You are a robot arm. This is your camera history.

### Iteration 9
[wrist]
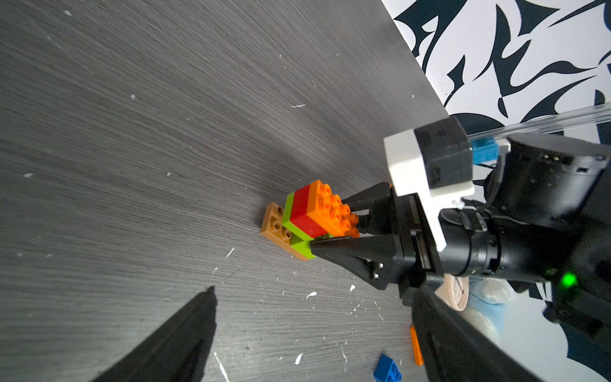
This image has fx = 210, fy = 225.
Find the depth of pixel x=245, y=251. 21cm
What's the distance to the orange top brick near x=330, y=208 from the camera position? 18cm
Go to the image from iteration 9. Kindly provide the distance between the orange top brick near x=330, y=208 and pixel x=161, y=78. 17cm
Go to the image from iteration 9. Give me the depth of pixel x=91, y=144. 14cm

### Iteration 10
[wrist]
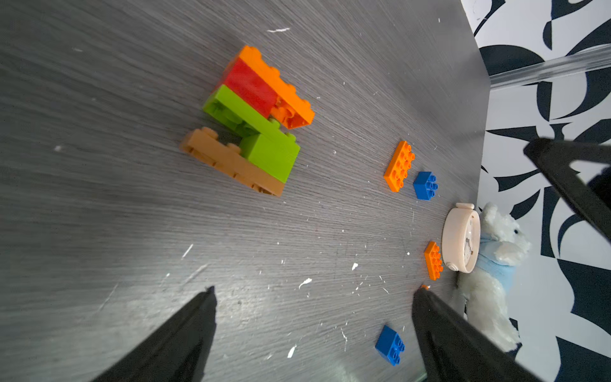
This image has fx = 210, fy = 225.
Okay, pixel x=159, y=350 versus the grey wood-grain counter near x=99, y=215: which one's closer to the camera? Pixel x=159, y=350
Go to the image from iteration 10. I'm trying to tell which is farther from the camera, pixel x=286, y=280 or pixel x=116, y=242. Pixel x=286, y=280
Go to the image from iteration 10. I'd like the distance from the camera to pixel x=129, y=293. 12cm
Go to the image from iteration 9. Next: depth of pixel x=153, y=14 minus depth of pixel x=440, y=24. -34cm
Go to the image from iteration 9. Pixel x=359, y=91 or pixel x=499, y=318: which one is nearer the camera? Pixel x=359, y=91
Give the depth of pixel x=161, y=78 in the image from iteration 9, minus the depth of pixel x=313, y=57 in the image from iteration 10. -3cm
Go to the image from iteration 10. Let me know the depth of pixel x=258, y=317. 18cm
